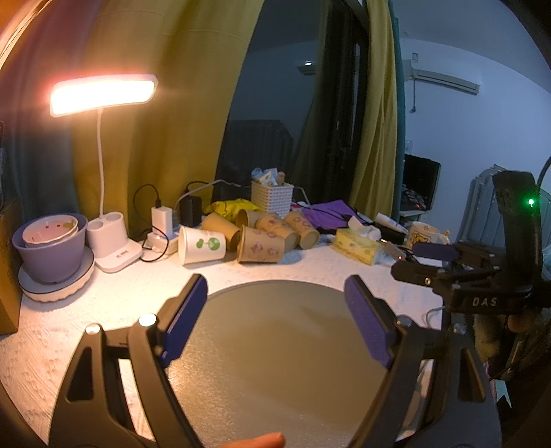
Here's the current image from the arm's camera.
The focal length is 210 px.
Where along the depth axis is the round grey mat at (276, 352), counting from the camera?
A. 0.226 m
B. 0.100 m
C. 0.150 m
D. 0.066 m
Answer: A.
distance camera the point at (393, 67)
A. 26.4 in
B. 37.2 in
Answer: B.
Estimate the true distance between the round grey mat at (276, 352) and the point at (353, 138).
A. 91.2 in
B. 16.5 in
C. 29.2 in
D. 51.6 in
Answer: D.
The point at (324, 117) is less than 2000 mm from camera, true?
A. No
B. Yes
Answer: B.
